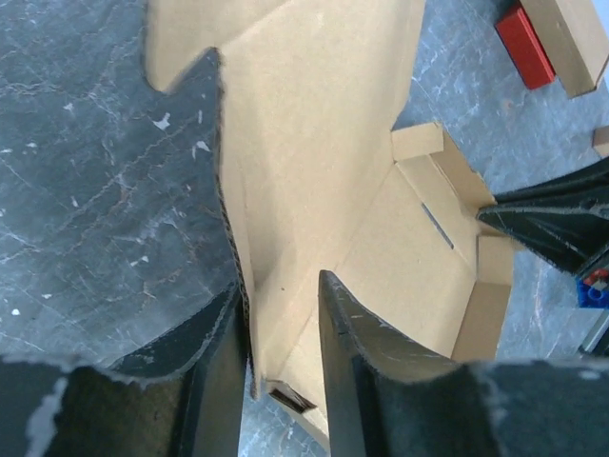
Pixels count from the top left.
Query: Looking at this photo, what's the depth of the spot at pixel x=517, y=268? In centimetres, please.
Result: Approximately 39.8 centimetres
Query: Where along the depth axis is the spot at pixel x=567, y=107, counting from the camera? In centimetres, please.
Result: Approximately 49.5 centimetres
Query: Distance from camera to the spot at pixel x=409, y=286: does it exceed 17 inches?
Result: No
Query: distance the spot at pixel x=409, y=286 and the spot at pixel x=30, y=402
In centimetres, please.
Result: Approximately 29.5 centimetres
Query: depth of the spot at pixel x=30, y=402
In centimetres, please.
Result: Approximately 3.1 centimetres
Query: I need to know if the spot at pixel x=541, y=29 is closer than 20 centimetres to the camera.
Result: No
